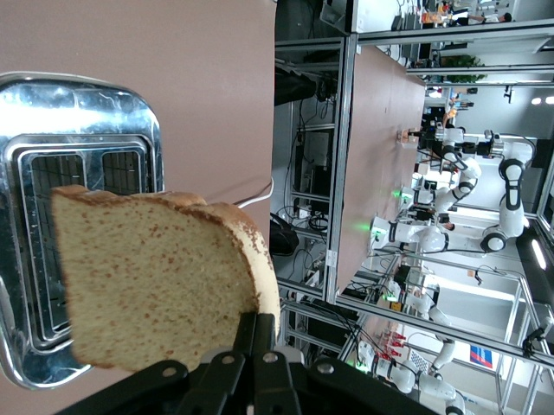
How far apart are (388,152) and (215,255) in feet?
6.88

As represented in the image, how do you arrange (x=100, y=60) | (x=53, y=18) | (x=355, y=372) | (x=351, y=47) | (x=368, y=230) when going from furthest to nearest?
(x=368, y=230)
(x=351, y=47)
(x=100, y=60)
(x=53, y=18)
(x=355, y=372)

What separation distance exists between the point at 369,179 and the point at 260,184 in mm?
1106

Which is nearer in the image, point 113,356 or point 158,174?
point 113,356

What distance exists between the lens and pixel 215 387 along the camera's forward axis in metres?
0.10

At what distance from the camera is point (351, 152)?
144.8 cm

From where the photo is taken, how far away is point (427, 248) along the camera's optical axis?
1923 millimetres

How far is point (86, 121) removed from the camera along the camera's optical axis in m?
0.25

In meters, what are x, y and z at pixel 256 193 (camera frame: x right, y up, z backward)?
(-0.055, 0.038, -0.819)

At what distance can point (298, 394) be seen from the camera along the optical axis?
0.346 ft

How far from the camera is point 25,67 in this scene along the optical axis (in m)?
0.36

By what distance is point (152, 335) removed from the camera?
17.9 cm

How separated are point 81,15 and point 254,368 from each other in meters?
0.47

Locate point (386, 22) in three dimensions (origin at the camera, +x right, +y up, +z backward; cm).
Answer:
(51.8, 90.2, -160.1)

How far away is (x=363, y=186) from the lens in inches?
67.63

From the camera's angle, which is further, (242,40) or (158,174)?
(242,40)

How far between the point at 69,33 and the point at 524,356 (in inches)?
67.79

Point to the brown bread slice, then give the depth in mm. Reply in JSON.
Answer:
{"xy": [164, 285], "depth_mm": 173}
